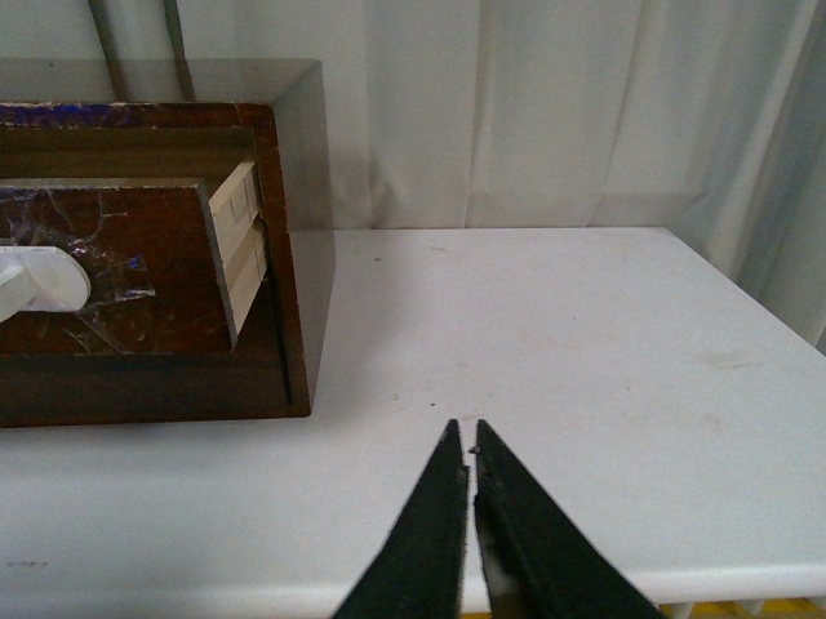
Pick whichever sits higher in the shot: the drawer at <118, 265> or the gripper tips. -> the drawer at <118, 265>
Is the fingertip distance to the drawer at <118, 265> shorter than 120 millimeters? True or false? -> false
